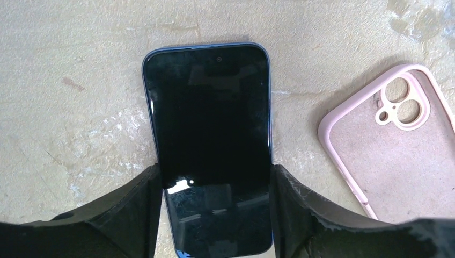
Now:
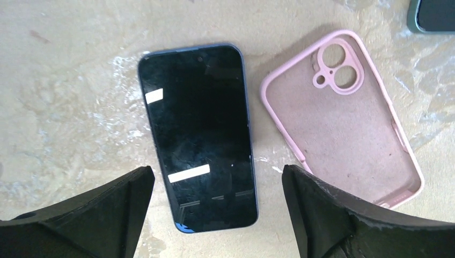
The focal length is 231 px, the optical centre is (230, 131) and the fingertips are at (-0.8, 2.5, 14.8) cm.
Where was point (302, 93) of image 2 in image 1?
[364, 131]
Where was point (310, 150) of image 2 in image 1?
[370, 189]
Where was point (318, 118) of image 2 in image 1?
[380, 156]
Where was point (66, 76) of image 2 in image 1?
[102, 125]
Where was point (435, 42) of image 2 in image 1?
out of view
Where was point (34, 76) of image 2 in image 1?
[65, 127]
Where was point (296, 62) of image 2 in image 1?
[364, 100]
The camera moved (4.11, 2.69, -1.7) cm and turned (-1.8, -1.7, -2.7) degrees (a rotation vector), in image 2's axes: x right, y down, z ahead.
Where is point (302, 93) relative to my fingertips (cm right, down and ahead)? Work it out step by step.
Match in image 1: (364, 131)
Lens distortion: small
Corrected for the turn = (364, 131) rotated by (1.8, 1.7, 2.7) degrees = (373, 130)
Disparity in x = 373 - 302 = 71 px
Pixels from centre = 373 - 230 = 143 px
Depth = (focal length * move right - pixels from centre * move ahead) / disparity = (231 * 4.11 - 143 * (-1.7)) / 71 = (949.41 - (-243.1)) / 71 = 1192.51 / 71 = 16.8 cm
Right of the camera = (x - centre x) * depth / focal length = (302 - 230) * 16.8 / 231 = 5.2 cm
Down from the camera = (y - centre y) * depth / focal length = (93 - 131) * 16.8 / 231 = -2.8 cm
From the fingertips = (right, down, depth) - fingertips = (5.2, -2.8, 16.8) - (-0.8, 2.5, 14.8) = (6.0, -5.3, 2.0) cm
If I closed now, would that point be between the fingertips? no
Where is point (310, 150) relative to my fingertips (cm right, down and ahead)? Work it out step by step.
Match in image 1: (370, 189)
Lens distortion: small
Corrected for the turn = (370, 189) rotated by (1.8, 1.7, 2.7) degrees = (376, 189)
Disparity in x = 376 - 310 = 66 px
Pixels from centre = 376 - 230 = 146 px
Depth = (focal length * move right - pixels from centre * move ahead) / disparity = (231 * 4.11 - 146 * (-1.7)) / 66 = (949.41 - (-248.2)) / 66 = 1197.61 / 66 = 18.1 cm
Right of the camera = (x - centre x) * depth / focal length = (310 - 230) * 18.1 / 231 = 6.3 cm
Down from the camera = (y - centre y) * depth / focal length = (150 - 131) * 18.1 / 231 = 1.5 cm
From the fingertips = (right, down, depth) - fingertips = (6.3, 1.5, 18.1) - (-0.8, 2.5, 14.8) = (7.1, -1.0, 3.3) cm
If I closed now, would that point be between the fingertips? no
